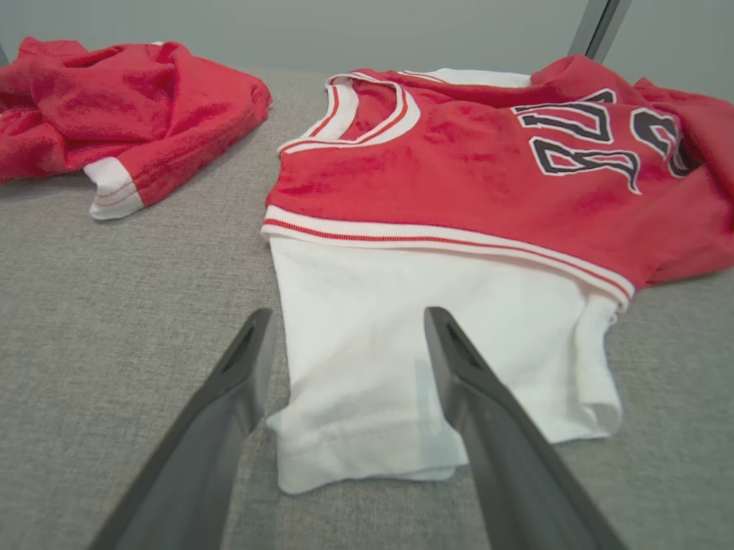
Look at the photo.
Operator: The point at (432,98) or the point at (57,319): which one is farther away from the camera?
Robot: The point at (432,98)
Operator: Does the point at (12,301) appear closer to the camera than the point at (232,104) in this picture? (yes/no)
Robot: Yes
Operator: I'd like the distance from the camera to the point at (705,121).
Robot: 23.5 cm
Operator: Less than 30 cm between the lens and the point at (492,40)? (yes/no)
Robot: No
Operator: camera to the point at (342,196) distance pls
Robot: 18.8 cm
